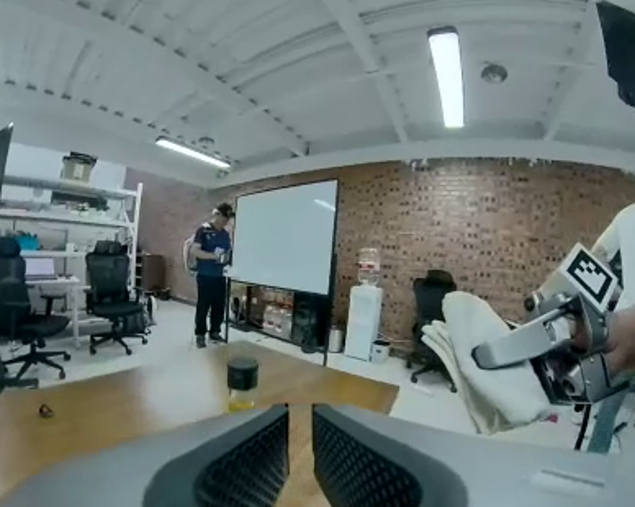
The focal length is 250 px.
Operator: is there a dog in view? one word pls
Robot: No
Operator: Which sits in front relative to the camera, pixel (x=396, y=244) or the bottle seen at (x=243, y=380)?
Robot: bottle seen at (x=243, y=380)
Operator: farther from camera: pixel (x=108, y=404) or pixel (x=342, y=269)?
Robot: pixel (x=342, y=269)
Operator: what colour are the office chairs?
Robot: Black
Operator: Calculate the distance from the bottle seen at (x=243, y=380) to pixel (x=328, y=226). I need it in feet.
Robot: 5.8
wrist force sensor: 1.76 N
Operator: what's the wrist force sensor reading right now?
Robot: The wrist force sensor reads 1.76 N.
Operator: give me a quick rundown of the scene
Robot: It's an indoor workspace with a brick wall, a white ceiling and strip lights. A person stands next to a large board on a stand, with office chairs, shelving and a water dispenser around the room. In front of the gripper is a wooden table with a small dark-capped container on it.
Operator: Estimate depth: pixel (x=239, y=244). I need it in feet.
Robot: 7.8
